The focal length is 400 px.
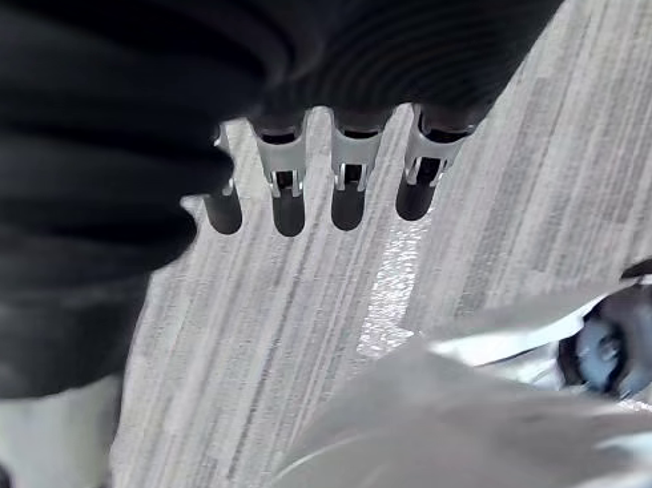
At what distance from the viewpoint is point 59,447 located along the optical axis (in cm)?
5.7

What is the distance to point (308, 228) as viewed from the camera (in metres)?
0.660

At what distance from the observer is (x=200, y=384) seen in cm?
66.6

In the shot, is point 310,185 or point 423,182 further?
point 310,185

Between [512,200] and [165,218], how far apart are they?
1.940 feet

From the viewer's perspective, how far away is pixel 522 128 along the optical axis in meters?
0.597

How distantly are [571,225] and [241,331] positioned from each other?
495mm

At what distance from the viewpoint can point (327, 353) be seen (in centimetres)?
61.1

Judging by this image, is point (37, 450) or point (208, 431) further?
point (208, 431)

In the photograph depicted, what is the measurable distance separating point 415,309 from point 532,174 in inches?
9.19

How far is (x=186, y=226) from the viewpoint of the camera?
61 millimetres

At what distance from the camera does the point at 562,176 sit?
571 millimetres

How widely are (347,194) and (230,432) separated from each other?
1.946 ft

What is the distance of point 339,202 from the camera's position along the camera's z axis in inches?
7.05

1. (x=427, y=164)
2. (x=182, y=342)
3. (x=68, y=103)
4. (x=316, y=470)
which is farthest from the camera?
(x=182, y=342)

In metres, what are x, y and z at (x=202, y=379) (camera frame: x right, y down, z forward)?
(-0.215, 0.238, 0.665)

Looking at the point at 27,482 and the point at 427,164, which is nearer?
the point at 27,482

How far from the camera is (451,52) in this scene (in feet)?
0.261

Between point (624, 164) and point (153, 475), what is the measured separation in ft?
2.813

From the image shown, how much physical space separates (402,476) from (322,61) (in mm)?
167

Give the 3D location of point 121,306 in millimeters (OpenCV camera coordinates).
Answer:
(-31, 9, 57)

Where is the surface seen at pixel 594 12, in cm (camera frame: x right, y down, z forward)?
(35.0, -30.2, 60.2)

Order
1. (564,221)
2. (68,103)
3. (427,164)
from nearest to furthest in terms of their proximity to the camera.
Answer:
(68,103) → (427,164) → (564,221)
